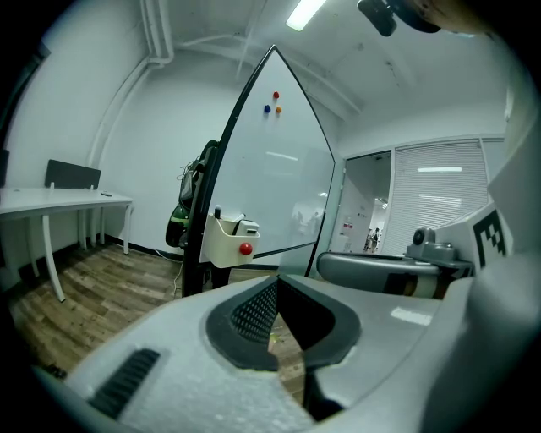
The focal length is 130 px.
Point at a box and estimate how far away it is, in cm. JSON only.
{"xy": [226, 241], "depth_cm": 26.4}
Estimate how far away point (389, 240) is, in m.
1.289
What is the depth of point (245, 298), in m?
0.069
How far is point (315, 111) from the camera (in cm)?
199.6
